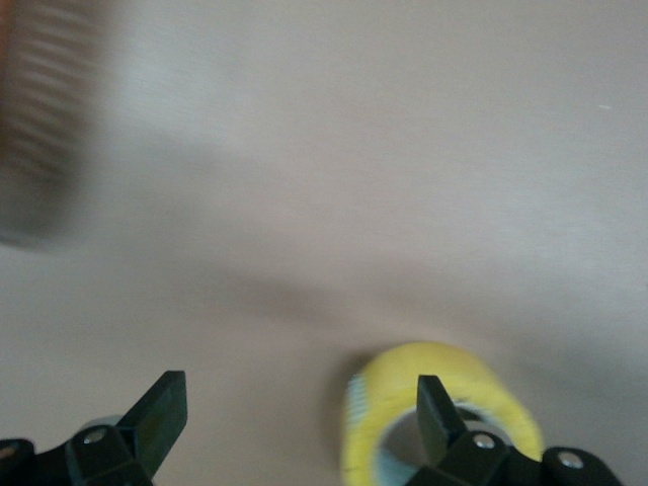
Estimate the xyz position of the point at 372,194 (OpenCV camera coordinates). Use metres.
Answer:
(0.028, -0.033, 0.246)

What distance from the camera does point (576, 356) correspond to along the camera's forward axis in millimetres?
255

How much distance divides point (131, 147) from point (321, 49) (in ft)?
0.441

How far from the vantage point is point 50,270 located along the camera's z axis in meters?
0.262

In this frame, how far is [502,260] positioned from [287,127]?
0.160m

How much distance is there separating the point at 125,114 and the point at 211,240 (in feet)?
0.312

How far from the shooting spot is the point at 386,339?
259 mm

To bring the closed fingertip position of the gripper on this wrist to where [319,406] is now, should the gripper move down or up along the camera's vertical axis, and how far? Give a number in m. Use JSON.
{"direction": "down", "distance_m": 0.047}

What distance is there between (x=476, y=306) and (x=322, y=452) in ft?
0.479

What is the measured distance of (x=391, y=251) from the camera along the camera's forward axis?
251 mm

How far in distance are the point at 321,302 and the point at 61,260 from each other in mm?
177

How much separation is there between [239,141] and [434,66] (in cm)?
12.7

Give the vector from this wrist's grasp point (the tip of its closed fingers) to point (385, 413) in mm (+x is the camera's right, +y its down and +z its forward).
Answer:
(42, 28, 47)

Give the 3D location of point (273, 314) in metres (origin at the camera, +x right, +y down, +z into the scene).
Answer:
(-0.035, 0.044, 0.260)

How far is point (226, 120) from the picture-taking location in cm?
24.4

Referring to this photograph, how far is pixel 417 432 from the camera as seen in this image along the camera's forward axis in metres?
0.265

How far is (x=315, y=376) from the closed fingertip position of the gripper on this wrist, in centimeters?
10.3

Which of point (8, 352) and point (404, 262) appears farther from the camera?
point (8, 352)

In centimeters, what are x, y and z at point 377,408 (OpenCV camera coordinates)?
(2.7, 8.7, 21.2)

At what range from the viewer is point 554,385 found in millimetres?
258

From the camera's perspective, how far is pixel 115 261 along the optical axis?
10.22 inches

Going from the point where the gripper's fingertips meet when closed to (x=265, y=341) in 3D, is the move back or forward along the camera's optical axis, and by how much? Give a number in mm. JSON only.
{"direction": "forward", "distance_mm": 99}

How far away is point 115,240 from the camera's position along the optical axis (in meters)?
0.258

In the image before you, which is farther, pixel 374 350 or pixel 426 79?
pixel 374 350
